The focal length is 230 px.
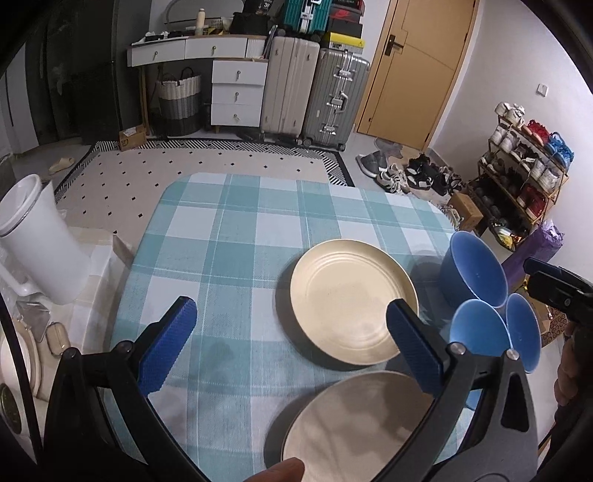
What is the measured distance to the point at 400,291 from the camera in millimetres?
390

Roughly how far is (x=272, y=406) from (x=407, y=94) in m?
2.929

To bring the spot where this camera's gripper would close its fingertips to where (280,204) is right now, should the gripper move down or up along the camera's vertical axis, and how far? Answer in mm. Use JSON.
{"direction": "up", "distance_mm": 98}

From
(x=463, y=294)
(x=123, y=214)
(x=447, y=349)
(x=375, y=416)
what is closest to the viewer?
(x=447, y=349)

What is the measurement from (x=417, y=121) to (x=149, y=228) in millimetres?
3007

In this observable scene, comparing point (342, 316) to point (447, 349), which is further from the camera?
point (342, 316)

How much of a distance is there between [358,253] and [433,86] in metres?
2.801

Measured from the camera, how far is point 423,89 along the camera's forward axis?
195.7 centimetres

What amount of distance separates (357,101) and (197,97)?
1.372 metres

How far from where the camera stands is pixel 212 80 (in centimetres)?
143.1

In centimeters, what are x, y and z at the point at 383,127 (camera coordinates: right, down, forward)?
(113.3, -127.1, 240.6)

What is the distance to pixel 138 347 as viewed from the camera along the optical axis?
62 millimetres

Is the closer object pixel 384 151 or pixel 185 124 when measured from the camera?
pixel 185 124

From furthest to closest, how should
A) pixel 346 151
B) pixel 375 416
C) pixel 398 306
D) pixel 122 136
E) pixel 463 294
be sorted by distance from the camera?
1. pixel 346 151
2. pixel 122 136
3. pixel 463 294
4. pixel 375 416
5. pixel 398 306

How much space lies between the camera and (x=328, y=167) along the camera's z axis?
5.777ft

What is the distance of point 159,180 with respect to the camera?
1326 mm

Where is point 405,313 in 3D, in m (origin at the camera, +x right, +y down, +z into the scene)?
(0.053, 0.038, 0.090)

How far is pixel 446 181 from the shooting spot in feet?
6.016

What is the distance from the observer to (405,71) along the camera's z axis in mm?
1825

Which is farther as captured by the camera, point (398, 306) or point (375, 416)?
point (375, 416)

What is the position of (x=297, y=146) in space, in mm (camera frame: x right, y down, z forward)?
(57, -752, 1913)

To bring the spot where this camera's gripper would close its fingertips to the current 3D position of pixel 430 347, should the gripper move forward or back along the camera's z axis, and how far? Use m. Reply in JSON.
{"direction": "back", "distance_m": 0.065}

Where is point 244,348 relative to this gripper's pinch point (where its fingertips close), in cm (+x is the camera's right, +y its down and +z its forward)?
(-6.8, 13.7, 16.6)

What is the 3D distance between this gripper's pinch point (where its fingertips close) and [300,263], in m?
0.253

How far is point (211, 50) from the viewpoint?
120.0cm

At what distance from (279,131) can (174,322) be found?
1977mm

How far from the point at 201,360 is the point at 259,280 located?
0.169 metres
